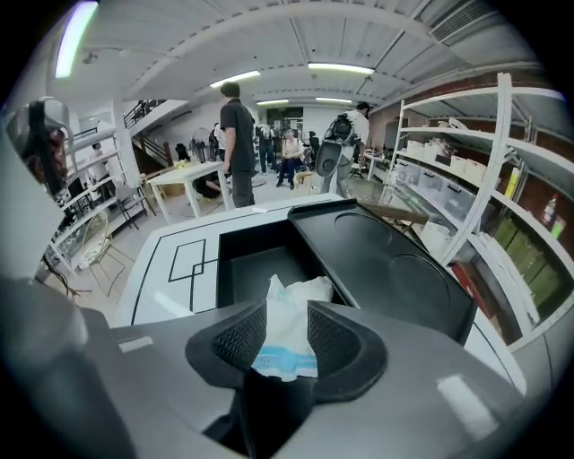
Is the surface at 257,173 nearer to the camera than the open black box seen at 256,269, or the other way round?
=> It's the open black box seen at 256,269.
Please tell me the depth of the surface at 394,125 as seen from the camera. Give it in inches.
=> 86.2 inches, roughly.
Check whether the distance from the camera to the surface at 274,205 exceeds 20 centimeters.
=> yes
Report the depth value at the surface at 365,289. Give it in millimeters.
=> Around 112 millimeters.
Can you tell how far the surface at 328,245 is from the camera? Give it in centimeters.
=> 15.6 centimeters or so.
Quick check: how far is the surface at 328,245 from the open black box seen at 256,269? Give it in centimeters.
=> Approximately 11.8 centimeters.
